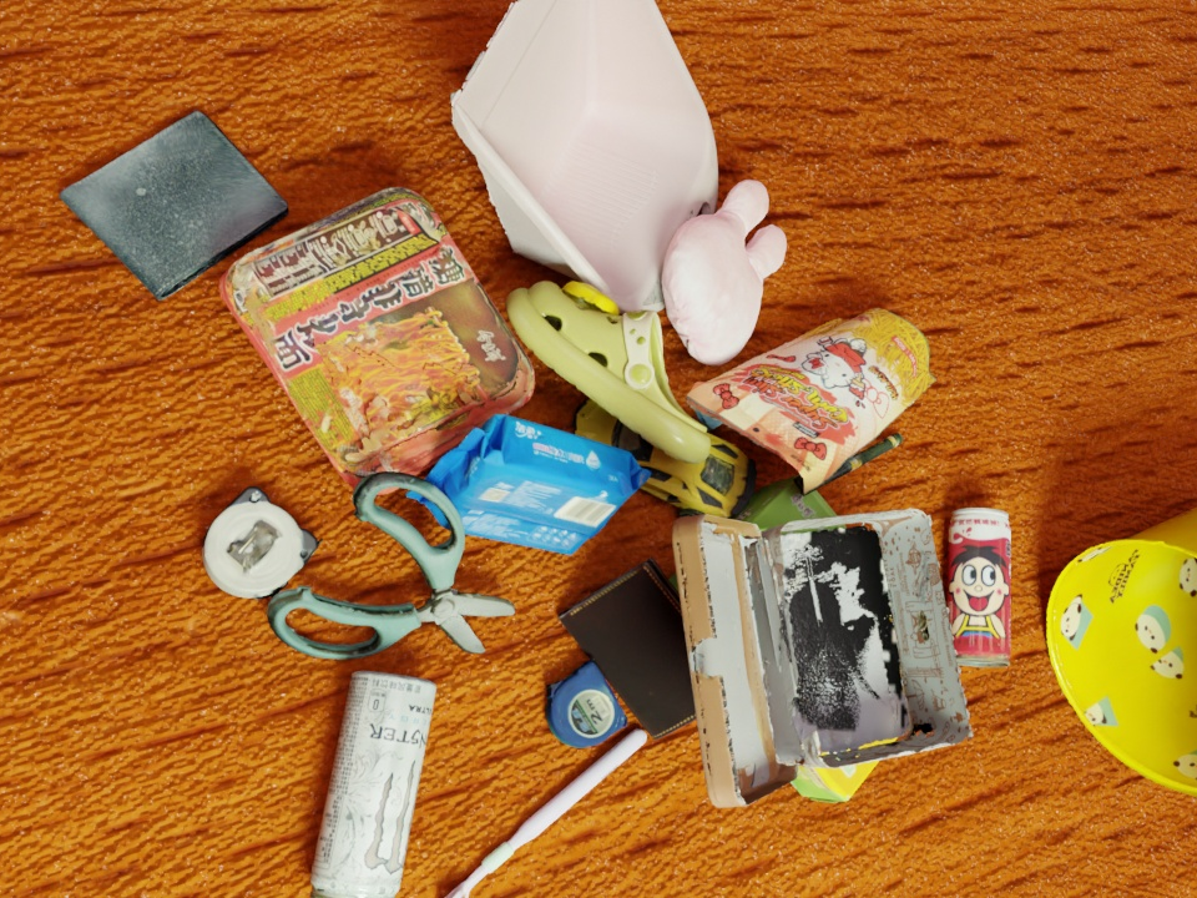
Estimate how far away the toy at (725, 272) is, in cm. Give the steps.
Edges: (760, 181), (686, 348)
True size: about 15.1 cm
Size in pixels = sqrt((760 - 686)^2 + (348 - 181)^2) = 183 px
Focal length: about 1140 px
Distance = focal length * true size / size in pixels = 1140 * 15.1 / 183 = 94.1 cm
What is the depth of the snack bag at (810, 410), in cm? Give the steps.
Edges: (722, 424), (919, 330)
True size: about 17.8 cm
Size in pixels = sqrt((919 - 722)^2 + (424 - 330)^2) = 218 px
Distance = focal length * true size / size in pixels = 1140 * 17.8 / 218 = 93.1 cm
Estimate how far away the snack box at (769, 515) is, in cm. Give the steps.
Edges: (781, 479), (845, 801)
True size: about 26.0 cm
Size in pixels = sqrt((845 - 781)^2 + (801 - 479)^2) = 328 px
Distance = focal length * true size / size in pixels = 1140 * 26.0 / 328 = 90.4 cm
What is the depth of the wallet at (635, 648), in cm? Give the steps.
Edges: (596, 591), (692, 722)
True size: about 12.0 cm
Size in pixels = sqrt((692 - 596)^2 + (722 - 591)^2) = 162 px
Distance = focal length * true size / size in pixels = 1140 * 12.0 / 162 = 84.4 cm
